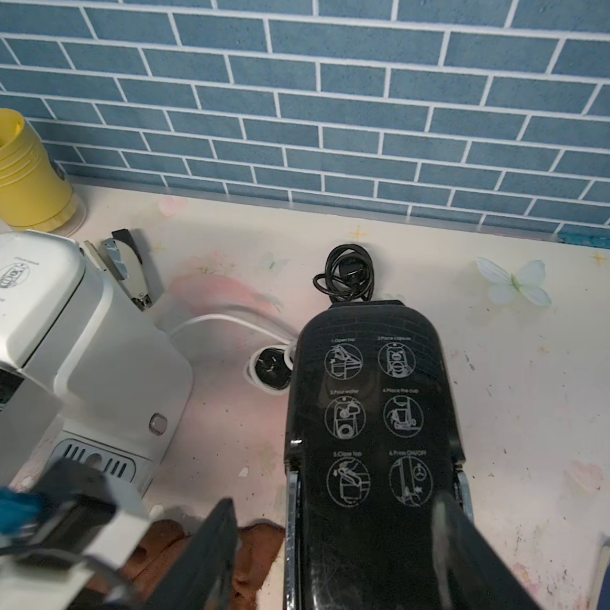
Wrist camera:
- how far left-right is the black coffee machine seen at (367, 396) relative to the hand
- right 2.3 cm
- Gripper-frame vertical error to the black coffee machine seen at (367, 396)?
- down 4.5 cm
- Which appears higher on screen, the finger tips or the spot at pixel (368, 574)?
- the finger tips
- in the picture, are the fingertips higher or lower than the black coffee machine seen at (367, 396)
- lower
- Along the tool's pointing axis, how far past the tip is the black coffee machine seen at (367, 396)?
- 9.8 cm
